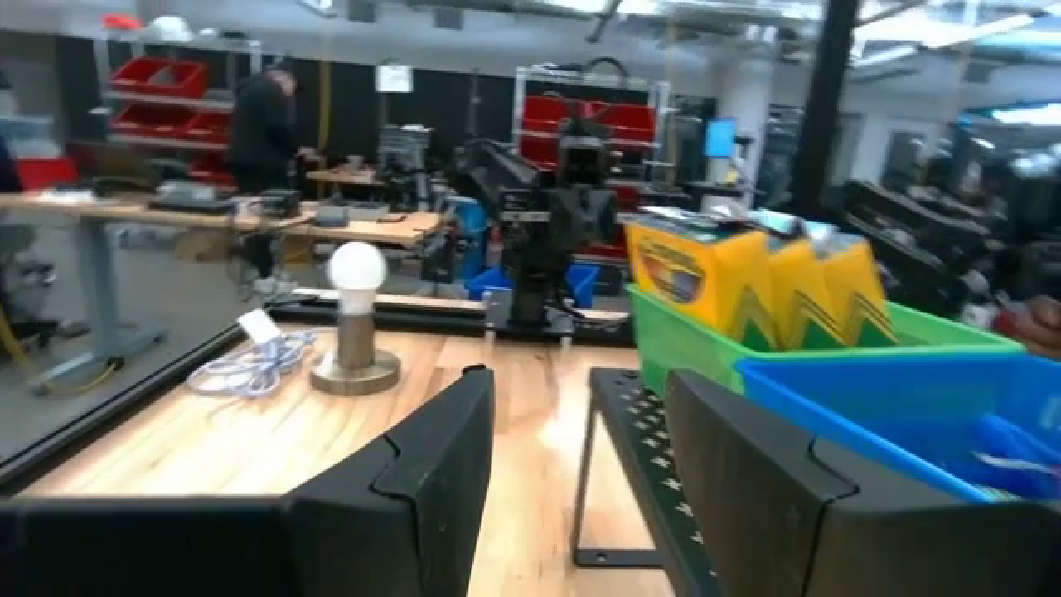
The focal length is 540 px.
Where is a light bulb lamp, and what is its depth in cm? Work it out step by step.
Position in the image: (355, 370)
Edges: (351, 395), (375, 248)
Size in pixels = √((375 − 351)² + (395 − 248)²) = 149 px
Actual size ≈ 15.7 cm
Depth = focal length × actual size ÷ size in pixels = 540 × 15.7 ÷ 149 = 56.9 cm
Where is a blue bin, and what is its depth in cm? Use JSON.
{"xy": [922, 412], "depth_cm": 23.5}
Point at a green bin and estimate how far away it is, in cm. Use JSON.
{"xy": [680, 345], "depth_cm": 26.0}
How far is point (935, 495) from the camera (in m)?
0.059
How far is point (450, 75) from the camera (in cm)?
421.7
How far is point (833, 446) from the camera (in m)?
0.071
